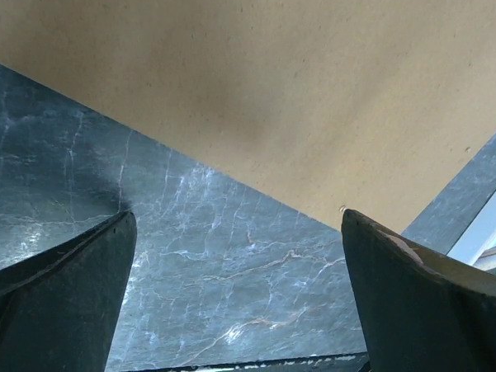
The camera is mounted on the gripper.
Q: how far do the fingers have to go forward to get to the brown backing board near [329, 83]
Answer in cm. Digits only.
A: 5.4
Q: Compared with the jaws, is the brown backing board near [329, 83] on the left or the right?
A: right
